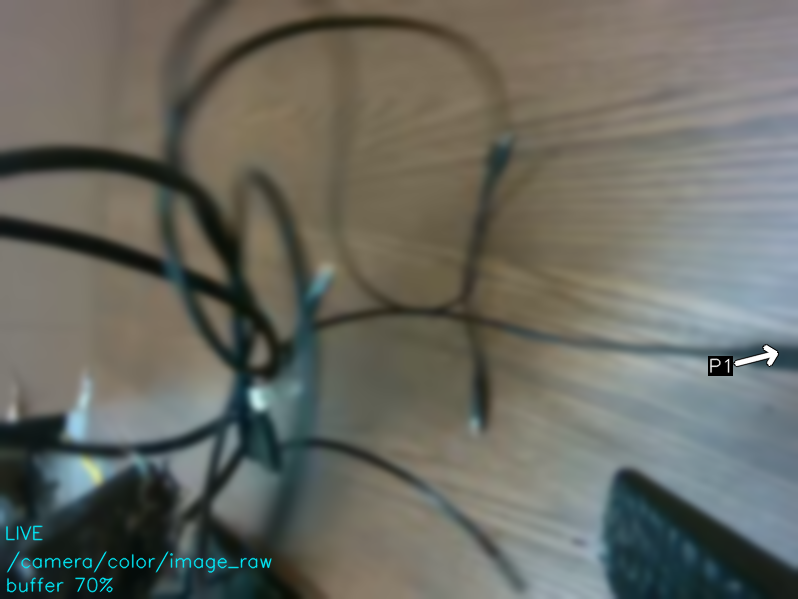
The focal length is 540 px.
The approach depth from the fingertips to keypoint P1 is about 18.1 cm.
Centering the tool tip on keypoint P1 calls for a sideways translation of 20.5 cm right.
